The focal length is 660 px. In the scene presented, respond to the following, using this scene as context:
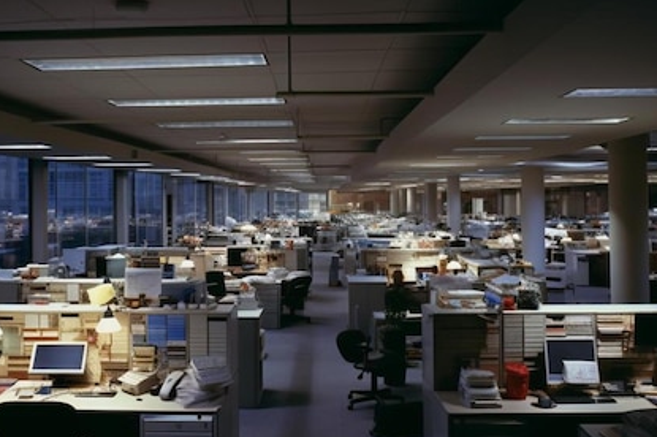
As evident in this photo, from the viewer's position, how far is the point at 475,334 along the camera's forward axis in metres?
5.00

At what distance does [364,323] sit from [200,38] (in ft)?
22.5

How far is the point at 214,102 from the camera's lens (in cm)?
723

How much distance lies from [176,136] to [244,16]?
6.50 m

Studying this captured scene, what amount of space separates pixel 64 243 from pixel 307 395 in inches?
443

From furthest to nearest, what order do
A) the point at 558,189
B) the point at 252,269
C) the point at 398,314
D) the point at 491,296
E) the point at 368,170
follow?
the point at 558,189
the point at 368,170
the point at 252,269
the point at 398,314
the point at 491,296

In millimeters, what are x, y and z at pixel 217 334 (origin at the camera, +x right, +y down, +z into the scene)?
(-874, 916, 5138)

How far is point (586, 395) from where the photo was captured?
491cm

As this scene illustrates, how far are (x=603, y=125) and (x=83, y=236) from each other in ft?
43.4

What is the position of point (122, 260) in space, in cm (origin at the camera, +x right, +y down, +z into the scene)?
(-323, 66, 1020)

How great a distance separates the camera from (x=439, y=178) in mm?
22303

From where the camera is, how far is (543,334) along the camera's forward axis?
198 inches

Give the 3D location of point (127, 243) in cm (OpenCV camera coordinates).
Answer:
(-558, 68, 1803)

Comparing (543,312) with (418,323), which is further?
(418,323)

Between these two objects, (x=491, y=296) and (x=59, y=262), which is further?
(x=59, y=262)

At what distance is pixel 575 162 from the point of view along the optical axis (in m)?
15.0

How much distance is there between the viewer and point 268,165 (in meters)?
18.2

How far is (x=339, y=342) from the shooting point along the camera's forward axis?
287 inches

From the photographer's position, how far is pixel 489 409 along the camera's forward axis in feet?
15.0

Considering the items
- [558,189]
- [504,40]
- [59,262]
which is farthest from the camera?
[558,189]

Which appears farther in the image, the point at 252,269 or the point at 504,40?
the point at 252,269

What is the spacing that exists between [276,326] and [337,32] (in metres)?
8.53

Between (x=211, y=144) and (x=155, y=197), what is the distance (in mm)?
10693
